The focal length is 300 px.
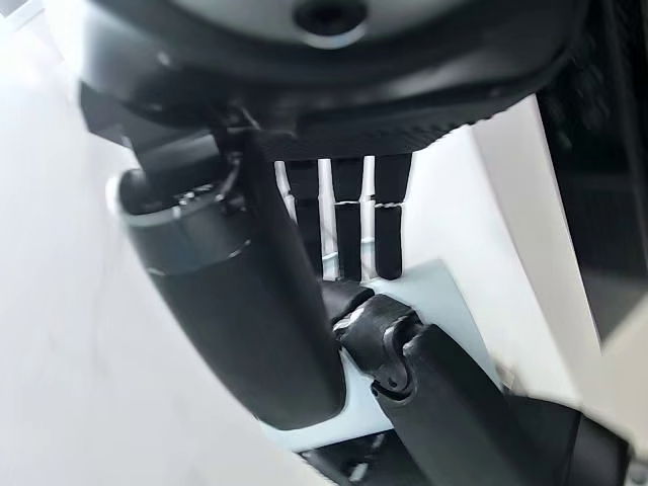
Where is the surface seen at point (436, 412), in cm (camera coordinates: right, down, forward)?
(3.7, 5.2, 9.9)

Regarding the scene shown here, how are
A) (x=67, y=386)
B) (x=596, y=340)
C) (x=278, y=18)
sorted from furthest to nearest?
(x=67, y=386) > (x=596, y=340) > (x=278, y=18)

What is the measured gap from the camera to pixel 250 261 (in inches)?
2.45

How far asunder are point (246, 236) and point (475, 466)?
109 mm

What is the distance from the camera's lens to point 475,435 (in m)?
0.099

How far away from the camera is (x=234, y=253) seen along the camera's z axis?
0.061 m

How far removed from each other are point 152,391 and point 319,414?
591mm

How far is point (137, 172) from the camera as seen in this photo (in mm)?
60

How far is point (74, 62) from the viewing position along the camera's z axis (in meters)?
0.045

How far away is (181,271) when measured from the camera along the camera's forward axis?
6.1 centimetres

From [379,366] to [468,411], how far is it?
3.2 cm

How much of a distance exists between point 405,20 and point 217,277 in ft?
0.174

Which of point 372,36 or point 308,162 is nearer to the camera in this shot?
point 372,36

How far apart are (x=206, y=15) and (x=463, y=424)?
0.396 ft

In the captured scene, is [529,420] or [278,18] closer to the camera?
[278,18]

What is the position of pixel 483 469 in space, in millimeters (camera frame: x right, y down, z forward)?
(54, 73, 103)

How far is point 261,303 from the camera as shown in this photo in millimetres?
67

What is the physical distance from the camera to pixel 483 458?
101mm

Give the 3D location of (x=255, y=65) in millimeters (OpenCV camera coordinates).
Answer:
(-10, -27, 43)

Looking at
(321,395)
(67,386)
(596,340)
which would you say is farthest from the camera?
(67,386)

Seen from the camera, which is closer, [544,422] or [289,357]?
[289,357]

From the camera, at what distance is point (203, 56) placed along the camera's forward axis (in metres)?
0.042
